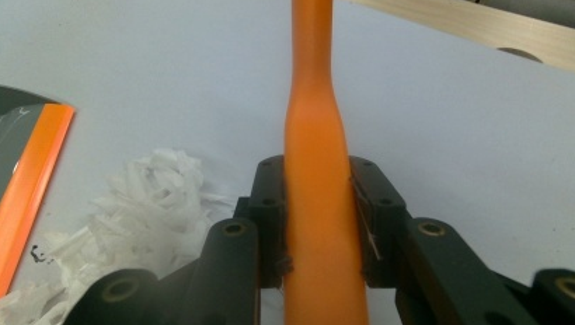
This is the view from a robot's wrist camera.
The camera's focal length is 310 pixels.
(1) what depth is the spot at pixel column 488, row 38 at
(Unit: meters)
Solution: 0.285
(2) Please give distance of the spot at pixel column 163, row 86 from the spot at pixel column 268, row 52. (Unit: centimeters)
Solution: 8.6
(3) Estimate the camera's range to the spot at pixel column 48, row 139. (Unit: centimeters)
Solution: 19.6
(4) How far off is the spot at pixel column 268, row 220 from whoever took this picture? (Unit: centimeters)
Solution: 7.9
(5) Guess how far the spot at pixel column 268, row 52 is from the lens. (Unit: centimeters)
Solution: 24.8
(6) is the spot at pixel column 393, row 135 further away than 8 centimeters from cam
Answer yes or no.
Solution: Yes
